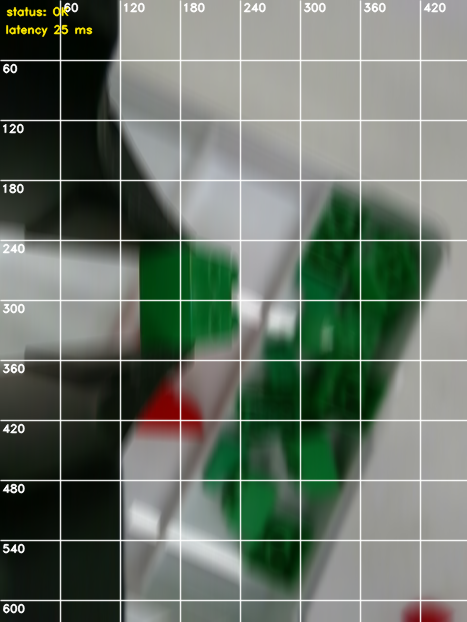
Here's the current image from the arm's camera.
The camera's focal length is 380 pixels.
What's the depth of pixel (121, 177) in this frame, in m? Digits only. 0.080
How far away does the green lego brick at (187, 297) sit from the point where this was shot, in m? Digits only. 0.115
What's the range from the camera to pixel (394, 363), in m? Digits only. 0.222
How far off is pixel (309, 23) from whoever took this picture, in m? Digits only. 0.291
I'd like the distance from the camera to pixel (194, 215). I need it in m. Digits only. 0.257
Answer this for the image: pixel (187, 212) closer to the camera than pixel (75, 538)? no
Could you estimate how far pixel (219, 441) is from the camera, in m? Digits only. 0.229
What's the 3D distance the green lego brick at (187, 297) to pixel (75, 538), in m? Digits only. 0.087
